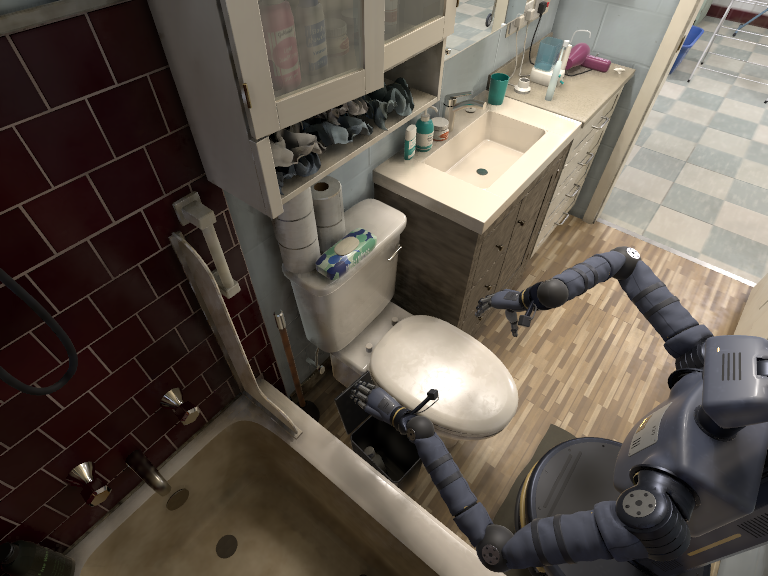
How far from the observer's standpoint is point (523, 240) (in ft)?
6.56

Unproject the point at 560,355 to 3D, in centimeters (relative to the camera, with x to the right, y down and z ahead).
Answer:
(81.1, 31.0, 206.0)

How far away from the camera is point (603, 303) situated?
2.27 m

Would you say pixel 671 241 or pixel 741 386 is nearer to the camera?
pixel 741 386

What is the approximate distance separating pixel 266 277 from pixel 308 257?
0.16 m

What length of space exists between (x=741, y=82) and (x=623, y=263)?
4.09 metres

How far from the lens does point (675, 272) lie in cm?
241.6

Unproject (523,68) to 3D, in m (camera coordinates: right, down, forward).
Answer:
(0.637, -1.002, 2.047)

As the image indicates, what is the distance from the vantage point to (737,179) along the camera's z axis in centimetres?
298.6

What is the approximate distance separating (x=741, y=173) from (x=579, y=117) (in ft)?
6.85

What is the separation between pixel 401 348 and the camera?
156.0 cm

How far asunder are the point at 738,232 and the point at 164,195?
3063 mm

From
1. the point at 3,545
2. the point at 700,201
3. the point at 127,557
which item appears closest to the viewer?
the point at 3,545

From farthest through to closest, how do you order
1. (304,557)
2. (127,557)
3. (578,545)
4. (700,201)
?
(700,201) → (304,557) → (127,557) → (578,545)

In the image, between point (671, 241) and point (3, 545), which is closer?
point (3, 545)

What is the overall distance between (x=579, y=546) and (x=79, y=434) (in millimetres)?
1126

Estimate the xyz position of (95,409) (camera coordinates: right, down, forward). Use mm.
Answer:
(-675, 284, 1049)

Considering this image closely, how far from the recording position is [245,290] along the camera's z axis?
4.185ft

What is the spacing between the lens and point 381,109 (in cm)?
108.1

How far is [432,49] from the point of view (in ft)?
3.79

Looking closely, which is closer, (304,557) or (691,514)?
(691,514)

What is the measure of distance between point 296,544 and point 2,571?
0.76m

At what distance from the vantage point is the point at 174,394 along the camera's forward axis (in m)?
1.23
